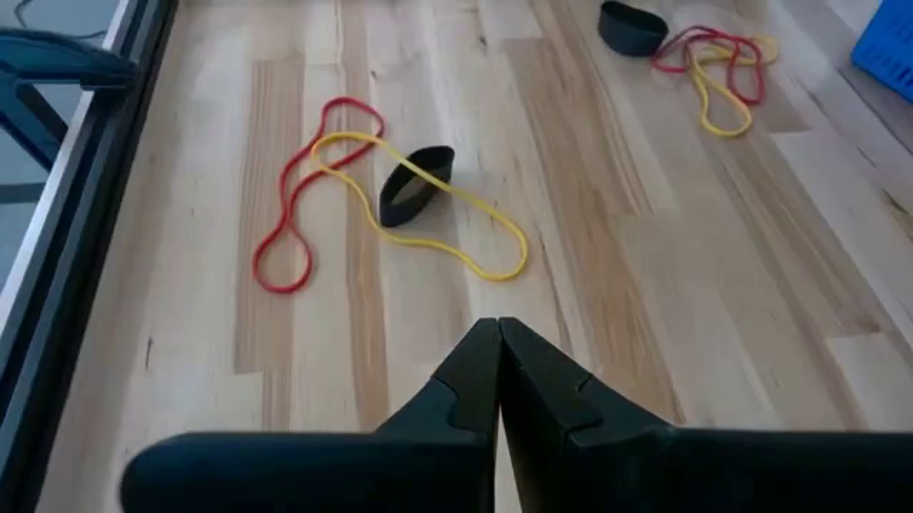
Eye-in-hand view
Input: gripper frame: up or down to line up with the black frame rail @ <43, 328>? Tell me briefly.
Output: It's down in the gripper's frame.
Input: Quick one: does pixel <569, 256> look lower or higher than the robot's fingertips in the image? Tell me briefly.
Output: Pixel <569, 256> is higher in the image.
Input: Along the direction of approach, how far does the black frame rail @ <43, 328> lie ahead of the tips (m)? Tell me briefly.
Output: 0.079m ahead.
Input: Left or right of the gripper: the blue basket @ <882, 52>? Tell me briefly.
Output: Right.
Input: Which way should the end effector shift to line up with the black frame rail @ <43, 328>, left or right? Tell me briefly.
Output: From what I can see, left.
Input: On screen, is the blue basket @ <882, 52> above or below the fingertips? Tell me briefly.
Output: In the photo, the blue basket @ <882, 52> is above the fingertips.
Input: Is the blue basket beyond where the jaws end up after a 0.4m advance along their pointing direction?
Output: no
